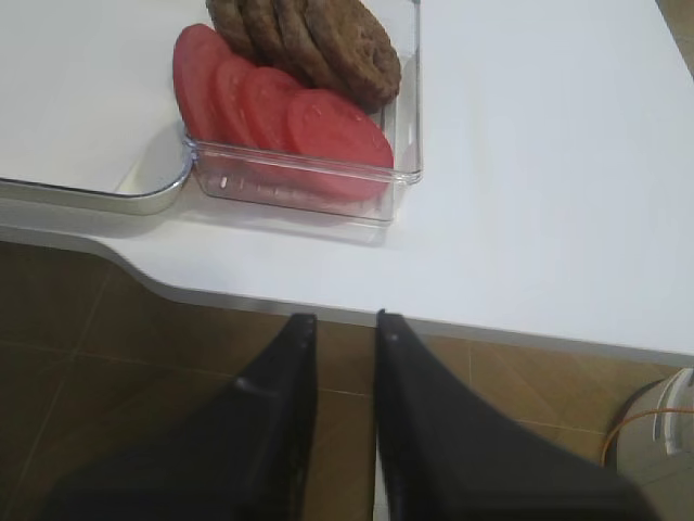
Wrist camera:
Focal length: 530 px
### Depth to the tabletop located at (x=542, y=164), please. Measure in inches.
15 inches

